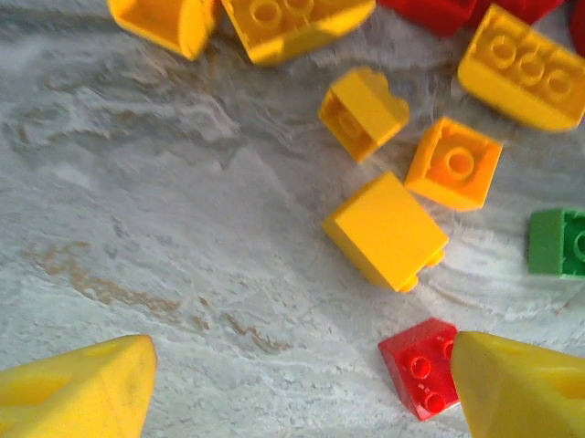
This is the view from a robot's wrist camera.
Q: Find the distance between the spot at (178,98) and the camera. Tell me briefly.
A: Close to 0.170 m.
Q: How far from the camera would you say the spot at (174,57) is? Tell me briefly.
A: Approximately 0.172 m.
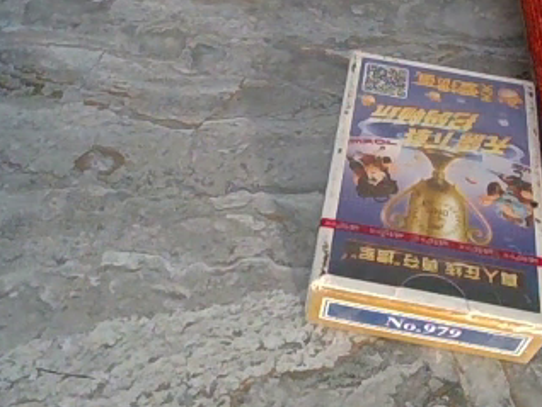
Q: Find the distance between the spot at (409,370) and the camera. Tell me briefly.
A: Close to 0.170 m.
Q: How far from the camera would you say the spot at (133,264) is? Tell me briefly.
A: Approximately 0.185 m.
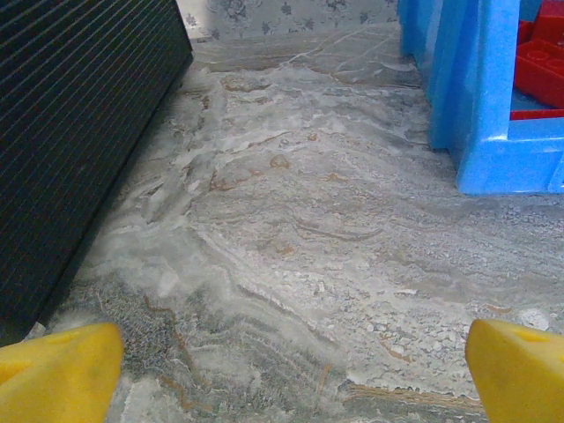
Q: Find the distance between the spot at (68,156) and the camera. Tell me briefly.
A: Close to 0.182 m.
Q: How far from the camera would you say the spot at (196,351) is? Tell me briefly.
A: Approximately 0.160 m.
